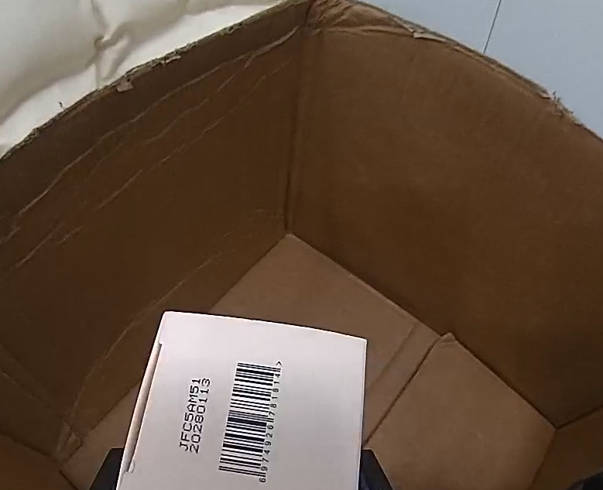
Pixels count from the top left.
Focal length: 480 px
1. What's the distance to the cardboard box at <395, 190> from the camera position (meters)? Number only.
0.301
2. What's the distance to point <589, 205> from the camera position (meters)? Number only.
0.214
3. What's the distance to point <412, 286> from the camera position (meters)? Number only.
0.349
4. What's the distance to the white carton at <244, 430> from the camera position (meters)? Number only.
0.093
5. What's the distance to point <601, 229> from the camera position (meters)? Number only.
0.216
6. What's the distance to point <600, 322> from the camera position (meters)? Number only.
0.247
